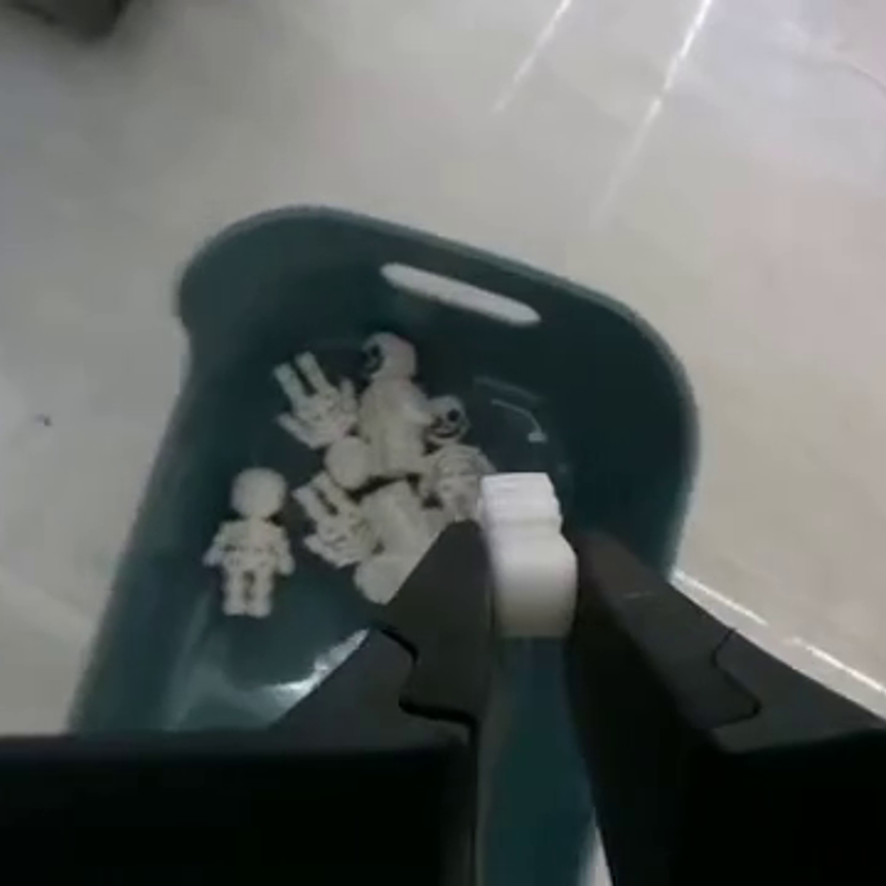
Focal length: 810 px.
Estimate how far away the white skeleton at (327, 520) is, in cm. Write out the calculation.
True size ~ 2.2 cm
Edge pixels: (299, 488), (360, 559)
Apparent size = sqrt((360 - 299)**2 + (559 - 488)**2) = 94 px
Depth = focal length * true size / apparent size = 810 * 2.2 / 94 = 19.0 cm
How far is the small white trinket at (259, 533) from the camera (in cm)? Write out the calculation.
True size ~ 3.4 cm
Edge pixels: (229, 614), (281, 479)
Apparent size = sqrt((281 - 229)**2 + (614 - 479)**2) = 145 px
Depth = focal length * true size / apparent size = 810 * 3.4 / 145 = 19.0 cm
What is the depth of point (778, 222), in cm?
22.6
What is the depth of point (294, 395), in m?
0.192
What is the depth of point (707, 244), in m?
0.224
